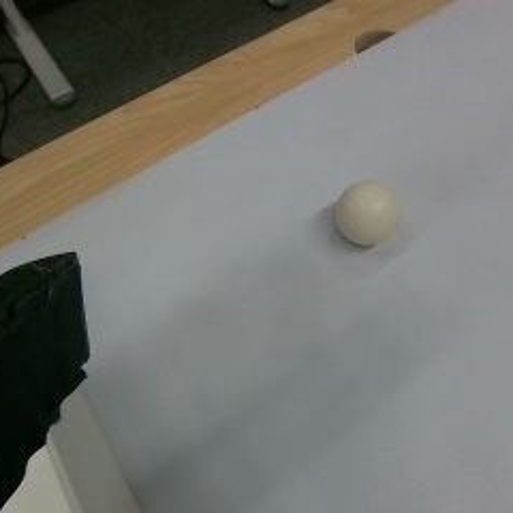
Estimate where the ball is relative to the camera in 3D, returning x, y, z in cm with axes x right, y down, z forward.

[5.9, -2.8, 27.5]

